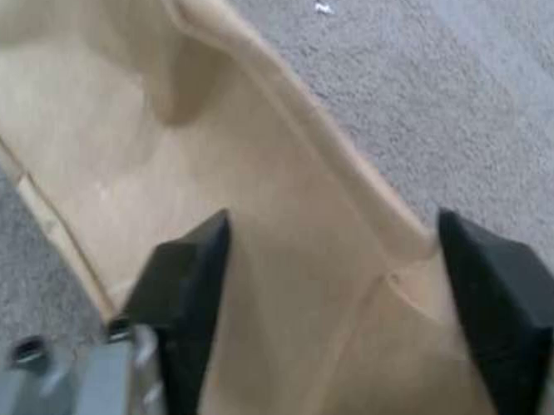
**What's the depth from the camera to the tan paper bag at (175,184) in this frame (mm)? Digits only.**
166

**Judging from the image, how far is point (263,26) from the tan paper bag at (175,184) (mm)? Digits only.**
119

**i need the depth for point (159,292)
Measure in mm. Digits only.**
93

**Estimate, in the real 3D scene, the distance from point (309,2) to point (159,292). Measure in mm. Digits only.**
216

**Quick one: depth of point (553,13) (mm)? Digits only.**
326

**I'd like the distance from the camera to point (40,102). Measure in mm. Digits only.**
167

